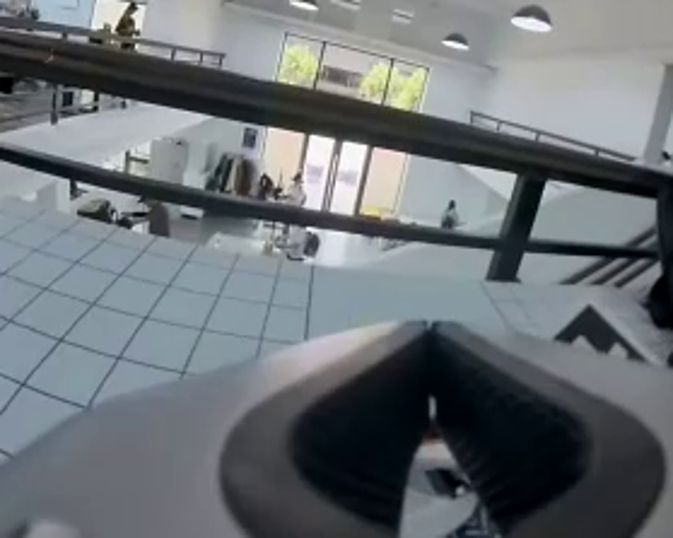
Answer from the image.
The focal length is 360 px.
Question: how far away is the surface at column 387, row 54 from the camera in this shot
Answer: 5.373 meters.

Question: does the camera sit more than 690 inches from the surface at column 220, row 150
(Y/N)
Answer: N.

